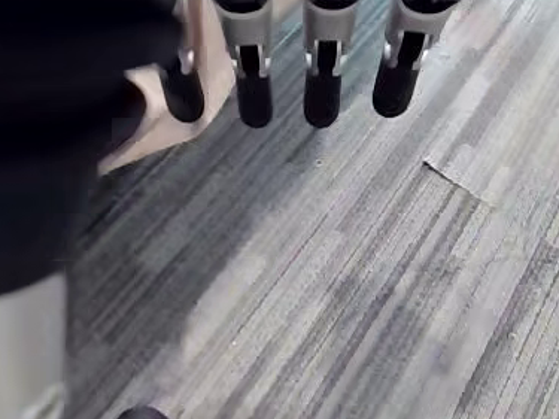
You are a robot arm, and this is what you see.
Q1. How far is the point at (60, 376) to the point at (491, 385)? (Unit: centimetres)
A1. 58.4 cm

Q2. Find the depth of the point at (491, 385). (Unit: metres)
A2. 0.589 m

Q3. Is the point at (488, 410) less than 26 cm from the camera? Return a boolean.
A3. false

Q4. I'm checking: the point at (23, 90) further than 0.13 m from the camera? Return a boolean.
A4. false

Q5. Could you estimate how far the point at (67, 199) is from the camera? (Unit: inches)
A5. 3.4 in

